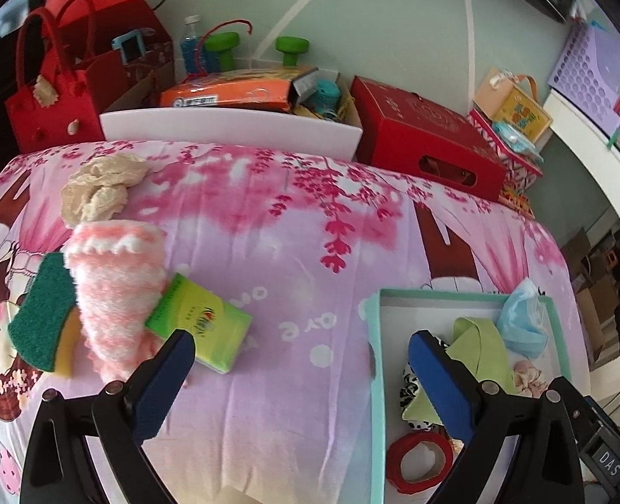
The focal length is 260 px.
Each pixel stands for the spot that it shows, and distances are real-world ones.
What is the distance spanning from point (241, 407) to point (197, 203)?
193 millimetres

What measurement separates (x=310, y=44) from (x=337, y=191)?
0.428 metres

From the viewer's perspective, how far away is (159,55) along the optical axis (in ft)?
1.243

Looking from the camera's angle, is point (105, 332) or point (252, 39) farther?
point (252, 39)

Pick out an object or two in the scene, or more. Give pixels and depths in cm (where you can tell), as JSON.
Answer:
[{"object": "green tissue pack", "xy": [200, 324], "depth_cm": 15.5}, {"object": "red bag", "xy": [51, 94]}, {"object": "pink fluffy towel", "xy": [115, 290], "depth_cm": 11.7}, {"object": "beige crumpled cloth", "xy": [98, 189], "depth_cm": 19.9}, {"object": "red box", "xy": [425, 136], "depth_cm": 38.9}]

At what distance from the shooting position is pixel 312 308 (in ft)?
0.687

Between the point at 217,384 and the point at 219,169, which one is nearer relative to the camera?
the point at 217,384

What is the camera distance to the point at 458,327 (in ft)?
0.699

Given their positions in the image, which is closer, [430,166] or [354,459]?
[354,459]

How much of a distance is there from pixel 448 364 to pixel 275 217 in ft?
0.681

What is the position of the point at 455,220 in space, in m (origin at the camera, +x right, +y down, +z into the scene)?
(0.199, -0.044, 0.319)

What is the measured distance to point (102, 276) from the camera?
112 mm

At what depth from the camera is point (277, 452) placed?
0.138 metres

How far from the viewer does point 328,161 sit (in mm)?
331

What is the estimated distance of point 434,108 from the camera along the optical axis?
0.498 meters

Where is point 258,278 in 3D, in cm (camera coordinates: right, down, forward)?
(-4.3, 2.2, 21.5)

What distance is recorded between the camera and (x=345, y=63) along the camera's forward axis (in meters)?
0.493

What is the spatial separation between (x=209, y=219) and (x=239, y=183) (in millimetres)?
58
